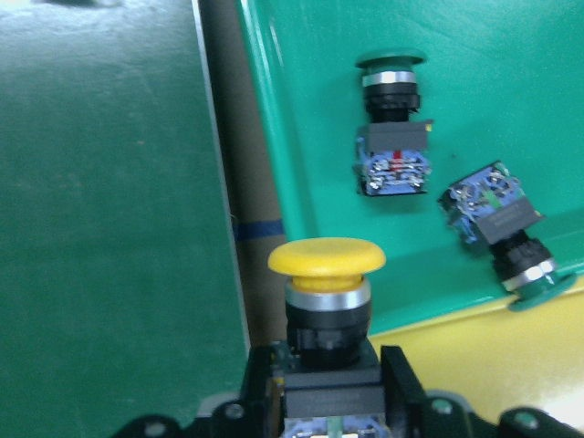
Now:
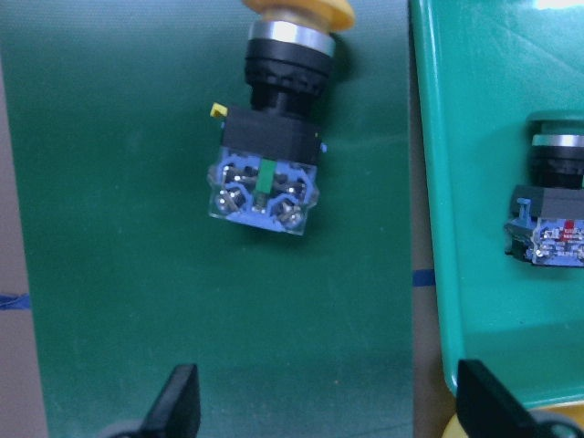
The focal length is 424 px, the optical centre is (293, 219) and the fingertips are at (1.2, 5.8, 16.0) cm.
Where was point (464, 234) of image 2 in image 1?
[315, 180]
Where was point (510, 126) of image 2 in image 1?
[347, 73]
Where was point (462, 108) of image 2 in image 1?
[299, 61]
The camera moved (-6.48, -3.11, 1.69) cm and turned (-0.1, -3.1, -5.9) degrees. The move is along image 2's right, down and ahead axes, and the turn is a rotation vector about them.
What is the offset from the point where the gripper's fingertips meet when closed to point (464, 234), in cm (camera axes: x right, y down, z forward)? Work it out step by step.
Same point in image 1: (315, 180)
Lens distortion: small
Without the rotation = (315, 180) rotated by (0.1, 3.1, 5.9) degrees = (342, 183)
Shift in x = 342 - 464 = -122 px
Pixels from centre = 342 - 293 = 49 px
Depth = (focal length · move right - pixels from centre · move ahead) / shift = (424 · (-6.48) - 49 · 1.69) / (-122) = (-2747.52 - 82.81) / (-122) = -2830.33 / (-122) = 23.2 cm
Right of the camera = (x - centre x) · depth / focal length = (464 - 293) · 23.2 / 424 = 9.4 cm
Down from the camera = (y - centre y) · depth / focal length = (234 - 219) · 23.2 / 424 = 0.8 cm
Offset = (right, down, depth) - fingertips = (9.4, 0.8, 23.2) - (1.2, 5.8, 16.0) = (8.2, -5.0, 7.2) cm
If I closed now, would that point be between the fingertips? no
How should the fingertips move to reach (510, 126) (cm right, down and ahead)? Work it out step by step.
Same point in image 1: (347, 73)
Lens distortion: small
Without the rotation = (347, 73) rotated by (0.1, 3.1, 5.9) degrees = (385, 78)
Shift in x = 385 - 510 = -125 px
Pixels from centre = 385 - 293 = 92 px
Depth = (focal length · move right - pixels from centre · move ahead) / shift = (424 · (-6.48) - 92 · 1.69) / (-125) = (-2747.52 - 155.48) / (-125) = -2903 / (-125) = 23.2 cm
Right of the camera = (x - centre x) · depth / focal length = (510 - 293) · 23.2 / 424 = 11.9 cm
Down from the camera = (y - centre y) · depth / focal length = (126 - 219) · 23.2 / 424 = -5.1 cm
Offset = (right, down, depth) - fingertips = (11.9, -5.1, 23.2) - (1.2, 5.8, 16.0) = (10.7, -10.9, 7.2) cm
If I closed now, would that point be between the fingertips? no
